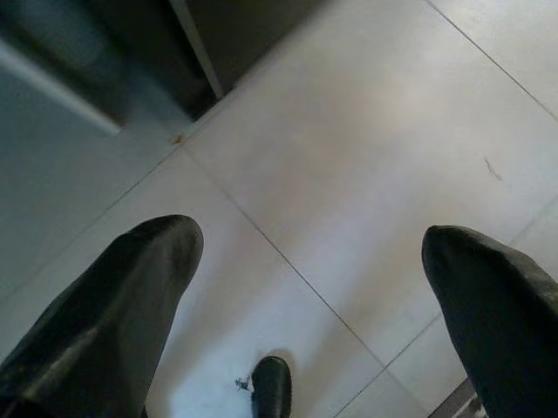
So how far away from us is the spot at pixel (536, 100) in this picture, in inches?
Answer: The spot at pixel (536, 100) sits about 27.7 inches away.
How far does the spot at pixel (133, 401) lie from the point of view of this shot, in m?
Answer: Close to 0.069 meters.
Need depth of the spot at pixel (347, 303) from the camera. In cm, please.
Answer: Close to 64.0 centimeters.
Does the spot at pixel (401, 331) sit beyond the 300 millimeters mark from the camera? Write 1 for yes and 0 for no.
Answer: 1
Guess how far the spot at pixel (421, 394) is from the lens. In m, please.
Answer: It's 0.623 meters away.
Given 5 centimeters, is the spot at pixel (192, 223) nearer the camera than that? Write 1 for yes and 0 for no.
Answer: 0
